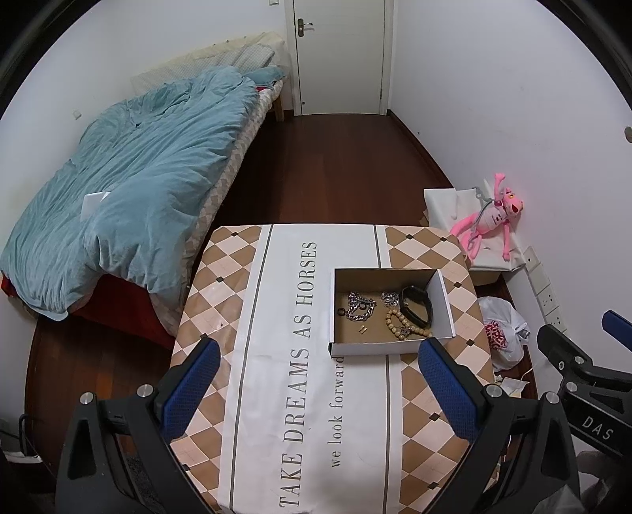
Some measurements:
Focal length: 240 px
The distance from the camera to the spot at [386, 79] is 174 cm.
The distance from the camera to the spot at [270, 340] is 38 cm.
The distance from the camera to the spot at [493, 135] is 74 cm.
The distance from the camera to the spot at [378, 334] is 38 cm.
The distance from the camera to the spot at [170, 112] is 107 cm.
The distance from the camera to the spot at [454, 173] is 117 cm.
